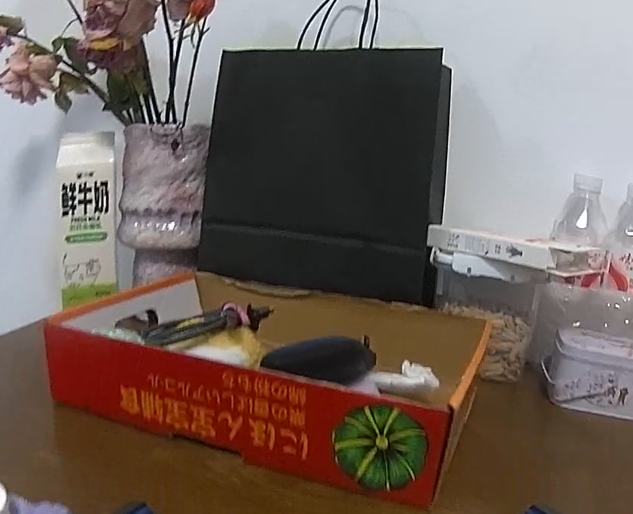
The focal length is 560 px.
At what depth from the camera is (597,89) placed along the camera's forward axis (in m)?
0.563

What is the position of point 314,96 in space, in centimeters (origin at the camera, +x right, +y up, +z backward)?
(-0.3, 16.8, -56.6)

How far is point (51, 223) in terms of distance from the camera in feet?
2.795

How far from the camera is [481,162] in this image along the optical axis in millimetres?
621

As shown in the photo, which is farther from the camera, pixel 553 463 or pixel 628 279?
pixel 628 279

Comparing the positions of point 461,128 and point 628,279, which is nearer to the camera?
point 628,279

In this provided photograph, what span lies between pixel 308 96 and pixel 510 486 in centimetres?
41.9

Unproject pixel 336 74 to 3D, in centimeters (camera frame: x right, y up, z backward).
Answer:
(1.8, 18.9, -55.6)

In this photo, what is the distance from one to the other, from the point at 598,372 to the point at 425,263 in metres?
0.197

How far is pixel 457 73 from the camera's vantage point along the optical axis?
2.026 ft

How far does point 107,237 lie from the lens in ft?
2.101

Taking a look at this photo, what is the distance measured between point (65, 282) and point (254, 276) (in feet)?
0.777

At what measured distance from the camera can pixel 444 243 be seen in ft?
1.769

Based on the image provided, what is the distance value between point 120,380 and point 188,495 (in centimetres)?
11.5

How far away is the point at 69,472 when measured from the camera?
1.067 ft

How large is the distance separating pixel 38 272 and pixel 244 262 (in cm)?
47.8

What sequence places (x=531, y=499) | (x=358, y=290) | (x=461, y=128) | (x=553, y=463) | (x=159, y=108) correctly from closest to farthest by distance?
(x=531, y=499) < (x=553, y=463) < (x=358, y=290) < (x=461, y=128) < (x=159, y=108)

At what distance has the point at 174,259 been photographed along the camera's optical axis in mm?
647

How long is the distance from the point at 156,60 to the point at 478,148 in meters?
0.423

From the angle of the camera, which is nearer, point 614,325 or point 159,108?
point 614,325

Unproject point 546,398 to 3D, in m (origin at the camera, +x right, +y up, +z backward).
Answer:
(0.225, -0.131, -0.499)

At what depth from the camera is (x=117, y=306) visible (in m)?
0.500

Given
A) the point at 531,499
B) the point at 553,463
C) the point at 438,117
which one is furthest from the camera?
the point at 438,117
